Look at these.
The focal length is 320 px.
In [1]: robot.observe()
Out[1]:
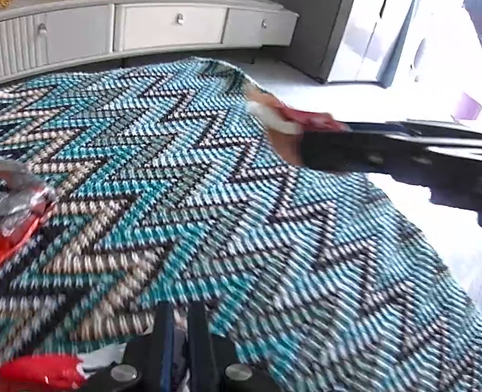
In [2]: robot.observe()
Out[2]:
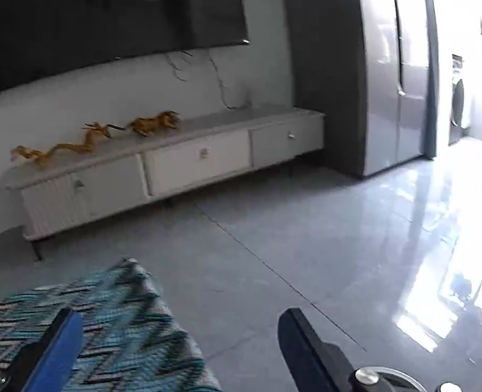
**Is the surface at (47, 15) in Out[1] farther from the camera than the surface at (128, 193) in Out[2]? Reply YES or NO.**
NO

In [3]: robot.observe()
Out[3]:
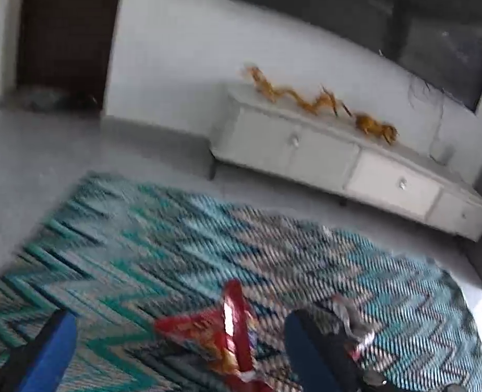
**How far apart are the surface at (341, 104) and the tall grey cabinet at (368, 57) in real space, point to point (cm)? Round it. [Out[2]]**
roughly 36 centimeters

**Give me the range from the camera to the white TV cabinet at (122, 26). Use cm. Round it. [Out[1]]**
roughly 116 centimeters

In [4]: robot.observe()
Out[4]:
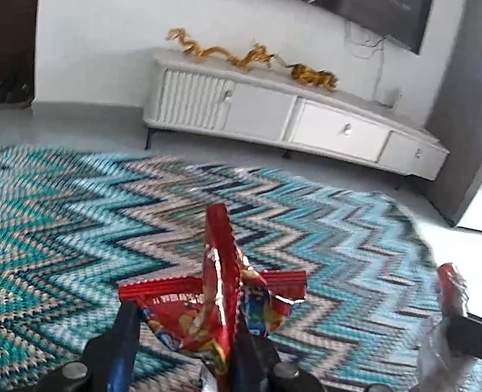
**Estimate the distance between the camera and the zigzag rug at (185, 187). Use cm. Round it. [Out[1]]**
roughly 21 centimeters

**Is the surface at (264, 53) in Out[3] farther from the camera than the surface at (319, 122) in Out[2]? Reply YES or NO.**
NO

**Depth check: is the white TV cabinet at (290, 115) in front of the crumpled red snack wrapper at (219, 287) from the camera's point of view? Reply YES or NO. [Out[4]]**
NO

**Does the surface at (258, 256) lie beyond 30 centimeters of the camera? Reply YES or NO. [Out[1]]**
NO

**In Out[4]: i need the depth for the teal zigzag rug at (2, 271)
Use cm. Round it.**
roughly 18 centimeters

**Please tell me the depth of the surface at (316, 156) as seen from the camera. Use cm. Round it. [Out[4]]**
roughly 179 centimeters

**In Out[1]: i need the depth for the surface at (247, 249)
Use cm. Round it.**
roughly 19 centimeters

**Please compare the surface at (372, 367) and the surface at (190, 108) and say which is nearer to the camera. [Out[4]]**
the surface at (372, 367)

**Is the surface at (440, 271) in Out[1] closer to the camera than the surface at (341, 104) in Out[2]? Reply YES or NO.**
YES

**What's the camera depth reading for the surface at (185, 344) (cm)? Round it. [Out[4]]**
roughly 8 centimeters

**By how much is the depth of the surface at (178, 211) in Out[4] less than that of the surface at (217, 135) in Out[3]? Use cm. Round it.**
112 centimeters

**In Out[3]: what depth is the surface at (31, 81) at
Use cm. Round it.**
roughly 194 centimeters

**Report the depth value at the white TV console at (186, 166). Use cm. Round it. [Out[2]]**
roughly 157 centimeters

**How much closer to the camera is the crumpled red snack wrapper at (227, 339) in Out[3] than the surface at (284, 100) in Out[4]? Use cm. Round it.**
119 centimeters

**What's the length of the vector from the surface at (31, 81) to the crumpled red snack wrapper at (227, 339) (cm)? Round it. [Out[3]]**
roughly 254 centimeters

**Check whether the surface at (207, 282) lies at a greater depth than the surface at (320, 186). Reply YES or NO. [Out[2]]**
NO

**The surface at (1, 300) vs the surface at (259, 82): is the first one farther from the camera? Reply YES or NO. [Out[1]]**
NO

